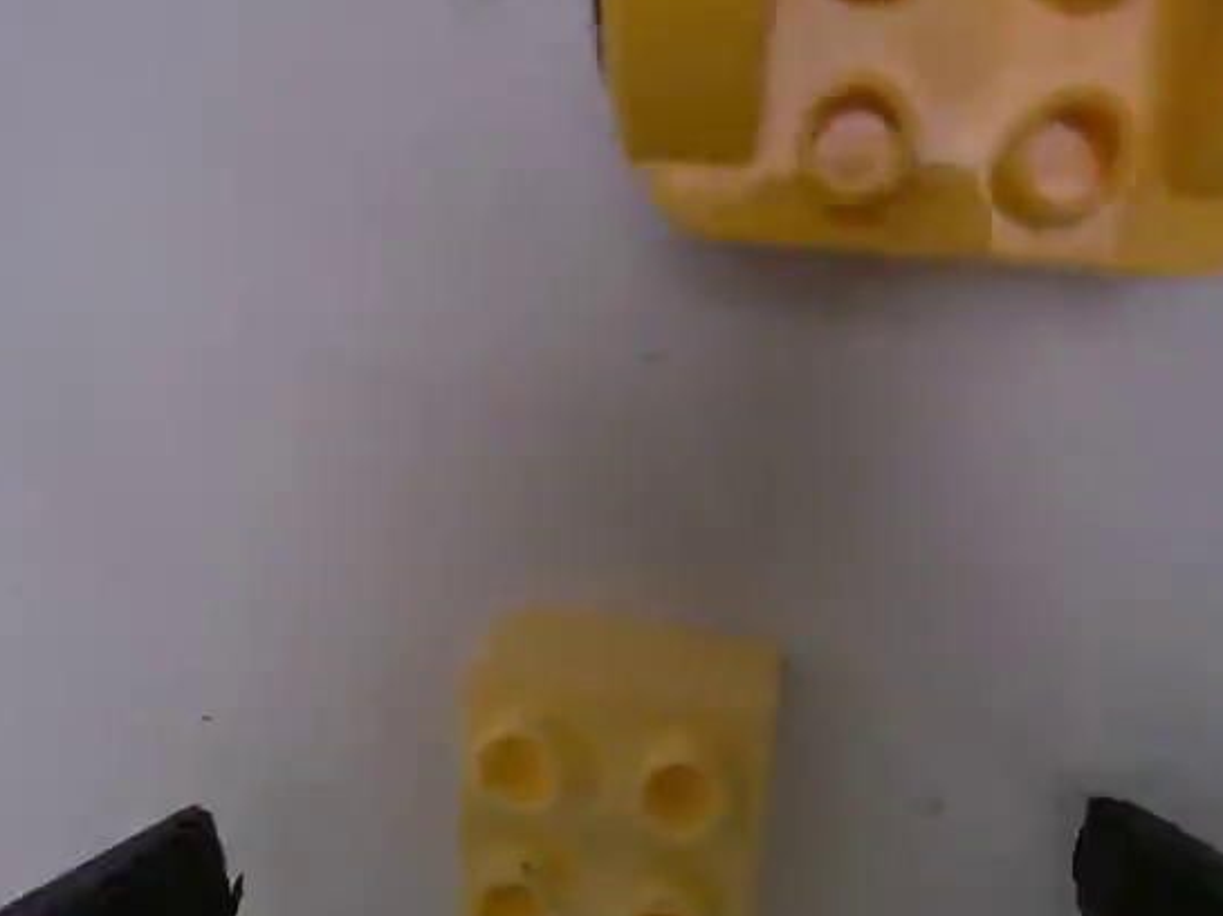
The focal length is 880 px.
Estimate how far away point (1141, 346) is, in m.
0.089
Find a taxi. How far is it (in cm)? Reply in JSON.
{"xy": [950, 212], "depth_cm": 7.1}
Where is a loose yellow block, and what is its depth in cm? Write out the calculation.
Position in the image: (622, 856)
Endpoints: (461, 790), (761, 829)
Size in the image = √((761 − 461)² + (829 − 790)²) = 303 px
Real size ≈ 3.1 cm
Distance from the camera = focal length × real size ÷ size in the image = 880 × 3.1 ÷ 303 = 9.0 cm
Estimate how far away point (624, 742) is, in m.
0.087
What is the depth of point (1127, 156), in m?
0.064
